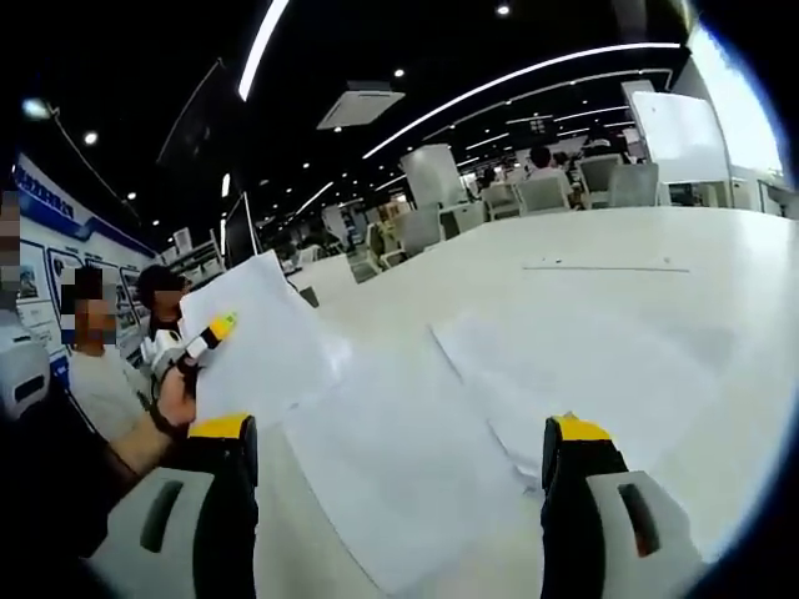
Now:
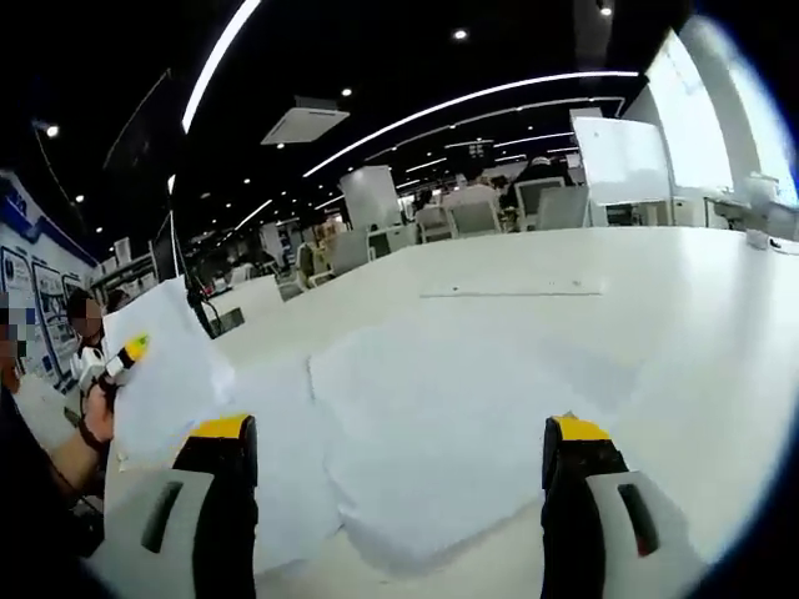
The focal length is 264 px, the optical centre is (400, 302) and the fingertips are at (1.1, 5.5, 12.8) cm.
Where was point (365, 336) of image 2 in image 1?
[484, 308]
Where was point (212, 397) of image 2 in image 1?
[323, 375]
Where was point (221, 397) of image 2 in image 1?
[336, 374]
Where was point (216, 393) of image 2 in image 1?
[331, 370]
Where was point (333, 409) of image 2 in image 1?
[479, 382]
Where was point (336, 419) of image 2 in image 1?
[486, 392]
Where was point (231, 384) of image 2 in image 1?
[346, 361]
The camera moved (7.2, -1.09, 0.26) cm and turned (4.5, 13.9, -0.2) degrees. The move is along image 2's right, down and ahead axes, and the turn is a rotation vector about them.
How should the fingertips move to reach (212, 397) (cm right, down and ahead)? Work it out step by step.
Match in image 1: (323, 375)
Lens distortion: too large to triangulate
Estimated depth ≈ 24.0 cm
Right of the camera ≈ -22.3 cm
Down from the camera ≈ 11.3 cm
Offset = (right, down, depth) − fingertips = (-22.3, 11.3, 24.0) − (1.1, 5.5, 12.8) = (-23.4, 5.8, 11.2) cm
Between the fingers? no
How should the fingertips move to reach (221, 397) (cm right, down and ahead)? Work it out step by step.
Match in image 1: (336, 374)
Lens distortion: too large to triangulate
Estimated depth ≈ 24.5 cm
Right of the camera ≈ -21.2 cm
Down from the camera ≈ 11.2 cm
Offset = (right, down, depth) − fingertips = (-21.2, 11.2, 24.5) − (1.1, 5.5, 12.8) = (-22.3, 5.7, 11.7) cm
Between the fingers? no
